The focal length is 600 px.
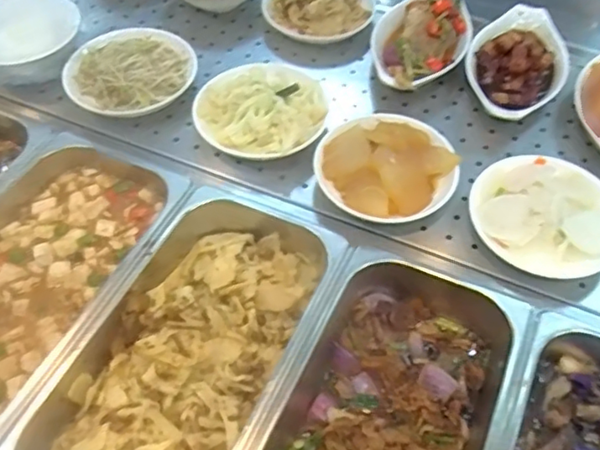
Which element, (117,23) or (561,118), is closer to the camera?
(561,118)

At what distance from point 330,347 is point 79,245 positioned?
273mm

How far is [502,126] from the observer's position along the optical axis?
2.226ft

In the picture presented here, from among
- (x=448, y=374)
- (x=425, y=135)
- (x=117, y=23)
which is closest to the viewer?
(x=448, y=374)

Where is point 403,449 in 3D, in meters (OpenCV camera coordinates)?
(0.086, 0.188, 0.500)

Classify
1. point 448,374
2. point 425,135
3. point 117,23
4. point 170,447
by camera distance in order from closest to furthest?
point 170,447 < point 448,374 < point 425,135 < point 117,23

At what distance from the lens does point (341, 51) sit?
761 mm

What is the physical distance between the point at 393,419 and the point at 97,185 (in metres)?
0.395

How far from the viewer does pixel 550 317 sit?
1.720 ft

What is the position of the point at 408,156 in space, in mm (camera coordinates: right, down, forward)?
(110, -70, 609)

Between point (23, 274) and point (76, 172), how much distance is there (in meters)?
0.131

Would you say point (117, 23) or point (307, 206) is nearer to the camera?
point (307, 206)

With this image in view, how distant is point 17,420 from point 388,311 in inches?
12.89

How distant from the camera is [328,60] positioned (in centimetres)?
75.7

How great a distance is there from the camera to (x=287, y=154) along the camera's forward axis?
632mm

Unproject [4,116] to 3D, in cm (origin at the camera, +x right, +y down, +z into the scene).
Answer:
(-34.1, -12.6, 72.0)

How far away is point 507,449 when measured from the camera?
467 mm

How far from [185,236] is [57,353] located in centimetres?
16.3

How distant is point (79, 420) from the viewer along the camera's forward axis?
517mm

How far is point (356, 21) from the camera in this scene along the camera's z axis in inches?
30.64

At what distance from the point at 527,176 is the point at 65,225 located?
0.474 meters

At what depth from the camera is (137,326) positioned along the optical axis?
1.817 feet

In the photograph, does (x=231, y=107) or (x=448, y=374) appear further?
(x=231, y=107)
